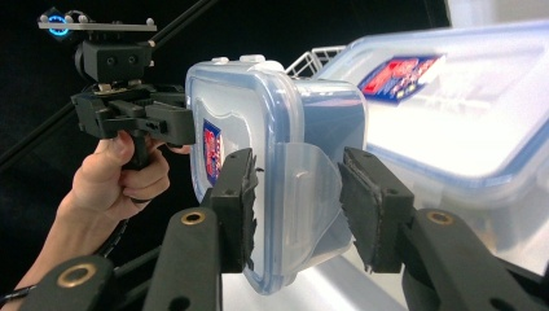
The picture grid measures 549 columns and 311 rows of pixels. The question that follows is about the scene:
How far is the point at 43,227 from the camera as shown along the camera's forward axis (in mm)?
1037

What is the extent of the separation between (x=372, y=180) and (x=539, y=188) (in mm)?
90

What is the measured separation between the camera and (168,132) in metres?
0.19

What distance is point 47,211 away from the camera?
103.0 centimetres

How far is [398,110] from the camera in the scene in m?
0.17

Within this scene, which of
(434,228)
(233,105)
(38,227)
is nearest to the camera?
(434,228)

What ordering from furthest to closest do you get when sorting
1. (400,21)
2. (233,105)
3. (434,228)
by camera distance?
(400,21)
(233,105)
(434,228)

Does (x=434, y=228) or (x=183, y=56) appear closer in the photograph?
(x=434, y=228)

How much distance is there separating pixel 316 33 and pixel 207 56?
21.01 inches

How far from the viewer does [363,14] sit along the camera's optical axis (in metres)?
1.32

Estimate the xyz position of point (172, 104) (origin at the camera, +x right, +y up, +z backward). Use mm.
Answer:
(-85, 43, -236)

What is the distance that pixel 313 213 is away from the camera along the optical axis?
11.2 centimetres

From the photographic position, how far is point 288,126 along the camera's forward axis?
93 millimetres

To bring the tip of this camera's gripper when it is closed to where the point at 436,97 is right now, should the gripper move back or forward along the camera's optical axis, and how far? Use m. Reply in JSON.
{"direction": "forward", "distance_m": 0.045}

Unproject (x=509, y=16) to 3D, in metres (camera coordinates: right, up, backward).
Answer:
(1.148, 0.677, -1.364)

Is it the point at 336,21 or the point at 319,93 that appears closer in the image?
the point at 319,93

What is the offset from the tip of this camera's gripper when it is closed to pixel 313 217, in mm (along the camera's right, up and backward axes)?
(7, -18, 0)

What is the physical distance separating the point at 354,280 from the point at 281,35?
110.9 cm

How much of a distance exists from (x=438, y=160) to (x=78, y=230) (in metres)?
0.31

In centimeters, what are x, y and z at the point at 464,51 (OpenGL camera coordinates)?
(11.8, 6.4, -17.3)

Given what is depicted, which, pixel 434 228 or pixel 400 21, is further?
pixel 400 21

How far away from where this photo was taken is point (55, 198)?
103.1cm

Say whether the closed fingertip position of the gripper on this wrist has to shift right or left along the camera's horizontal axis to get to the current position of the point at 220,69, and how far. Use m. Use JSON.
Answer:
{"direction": "left", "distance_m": 0.036}

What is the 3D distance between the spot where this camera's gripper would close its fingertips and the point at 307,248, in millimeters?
34

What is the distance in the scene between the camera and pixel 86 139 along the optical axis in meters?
1.02

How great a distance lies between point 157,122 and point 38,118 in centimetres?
105.5

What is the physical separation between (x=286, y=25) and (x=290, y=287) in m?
1.12
